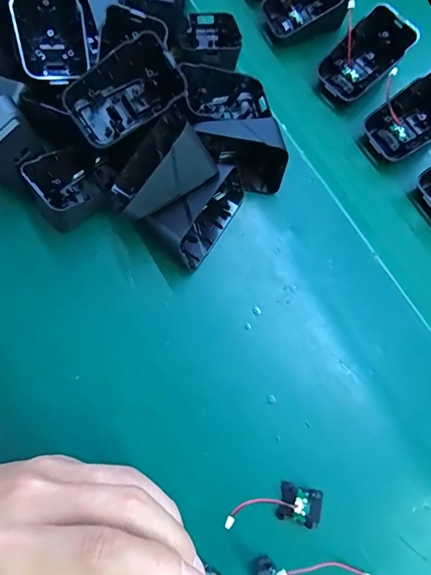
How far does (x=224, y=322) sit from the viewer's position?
28.5cm

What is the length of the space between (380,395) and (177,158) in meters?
0.20

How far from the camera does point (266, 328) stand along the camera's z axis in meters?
0.28

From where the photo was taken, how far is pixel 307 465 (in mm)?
264

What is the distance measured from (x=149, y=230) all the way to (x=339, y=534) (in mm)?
221

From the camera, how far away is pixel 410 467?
267 mm

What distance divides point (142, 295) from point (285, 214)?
0.12 m

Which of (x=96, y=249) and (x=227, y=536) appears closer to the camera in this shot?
(x=227, y=536)

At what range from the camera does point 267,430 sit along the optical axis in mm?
269

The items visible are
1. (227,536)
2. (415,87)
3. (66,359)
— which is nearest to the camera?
(227,536)

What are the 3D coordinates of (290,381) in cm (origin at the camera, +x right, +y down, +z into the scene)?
(4.9, 6.1, 27.7)

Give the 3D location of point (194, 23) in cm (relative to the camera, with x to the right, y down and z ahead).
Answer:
(-1.6, -20.8, 33.2)

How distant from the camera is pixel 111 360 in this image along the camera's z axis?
0.913ft

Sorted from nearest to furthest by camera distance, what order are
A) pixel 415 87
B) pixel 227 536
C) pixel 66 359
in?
pixel 227 536, pixel 66 359, pixel 415 87

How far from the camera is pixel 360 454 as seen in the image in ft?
0.88

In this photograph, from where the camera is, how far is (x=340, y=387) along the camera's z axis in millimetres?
277

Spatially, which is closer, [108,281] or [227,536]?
[227,536]

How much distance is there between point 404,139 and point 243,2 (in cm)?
18.4

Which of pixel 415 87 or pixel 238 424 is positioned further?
pixel 415 87

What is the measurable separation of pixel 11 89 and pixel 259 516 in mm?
317

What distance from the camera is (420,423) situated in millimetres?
273

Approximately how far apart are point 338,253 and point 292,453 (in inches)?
5.42

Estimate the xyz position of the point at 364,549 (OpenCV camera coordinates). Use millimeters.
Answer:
(88, 154, 253)
